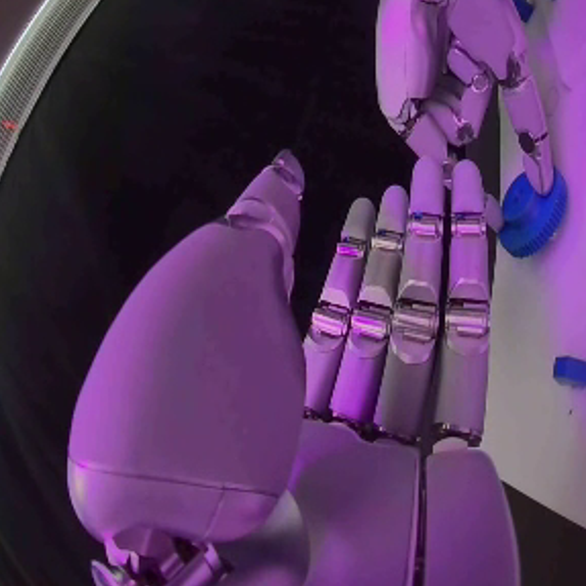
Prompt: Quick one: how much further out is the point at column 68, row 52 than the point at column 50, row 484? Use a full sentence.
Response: Behind the point at column 50, row 484, at a greater camera distance, sits the point at column 68, row 52, by 23.5cm.

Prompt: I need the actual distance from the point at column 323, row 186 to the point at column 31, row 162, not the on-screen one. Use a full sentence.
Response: The real-world distance between the point at column 323, row 186 and the point at column 31, row 162 is approximately 106.2cm.

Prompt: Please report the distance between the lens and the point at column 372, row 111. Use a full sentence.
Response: Looking through the camera, the point at column 372, row 111 is about 62.4cm away.

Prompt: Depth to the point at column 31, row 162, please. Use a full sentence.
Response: Seen from the camera, the point at column 31, row 162 lies at a depth of 69.2cm.

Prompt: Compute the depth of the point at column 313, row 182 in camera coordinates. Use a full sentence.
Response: The point at column 313, row 182 has a depth from the camera of 61.0cm.

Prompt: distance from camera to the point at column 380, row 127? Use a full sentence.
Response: In this image, the depth of the point at column 380, row 127 is roughly 61.6cm.

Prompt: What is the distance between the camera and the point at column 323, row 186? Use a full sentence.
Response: As far as I can tell, the point at column 323, row 186 is 60.9cm from the camera.

